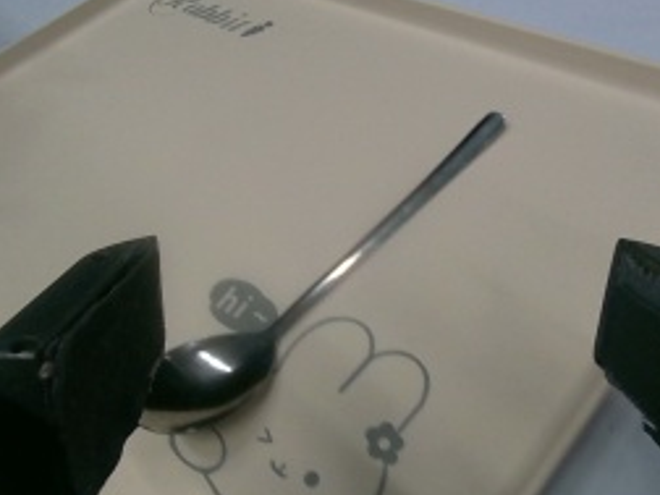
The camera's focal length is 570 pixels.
Operator: What's the camera's distance to pixel (237, 108), in m? No need to be exact.
Robot: around 0.28 meters
Operator: What's the camera's distance to pixel (394, 27), in m? No need to be exact.
Robot: around 0.30 meters
Operator: What's the camera's distance to pixel (229, 360), in m? No need to be exact.
Robot: around 0.18 meters
Operator: What's the camera's distance to pixel (127, 488), in m? No need to be exact.
Robot: around 0.17 meters
Operator: What's the camera's distance to pixel (412, 229), in m? No need to be exact.
Robot: around 0.22 meters
Operator: What's the camera's distance to pixel (344, 161), in m? No need to be exact.
Robot: around 0.25 meters
Operator: Depth estimate for pixel (244, 184), please. Answer in m. No need to be exact.
Robot: around 0.25 meters
Operator: Could you work out the distance between pixel (394, 27) and pixel (412, 229), in m? No need to be exact.
Robot: around 0.14 meters
